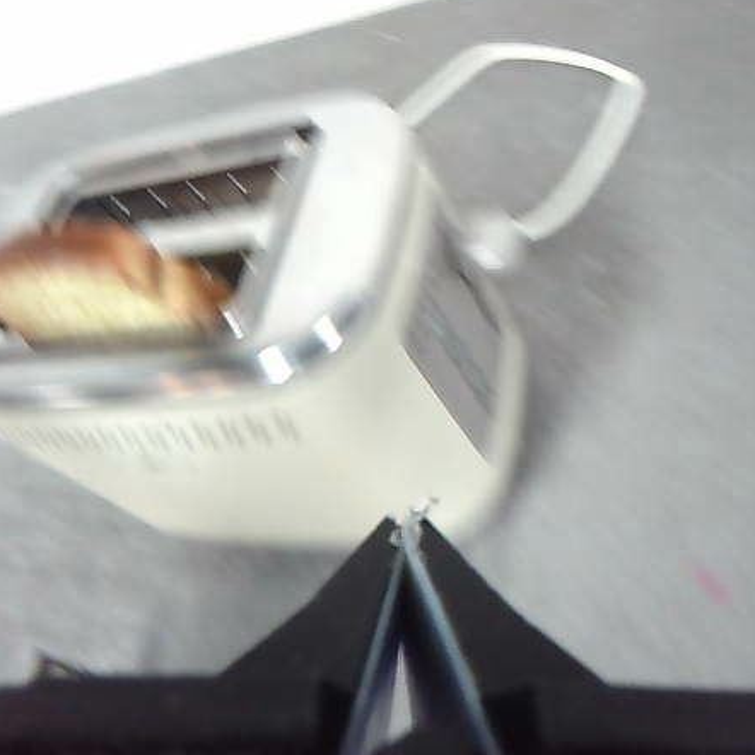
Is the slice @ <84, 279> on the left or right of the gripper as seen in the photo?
Hmm, left.

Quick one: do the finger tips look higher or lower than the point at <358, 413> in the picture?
The finger tips are lower in the picture.

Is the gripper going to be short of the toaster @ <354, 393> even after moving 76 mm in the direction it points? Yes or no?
yes

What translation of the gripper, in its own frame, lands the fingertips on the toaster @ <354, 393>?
You'd move 2.4 cm to the left, 3.8 cm down and 15.9 cm forward.

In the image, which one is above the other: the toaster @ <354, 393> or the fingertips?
The toaster @ <354, 393> appears above the fingertips in the image.

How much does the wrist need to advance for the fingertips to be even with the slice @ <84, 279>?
16.4 cm ahead.

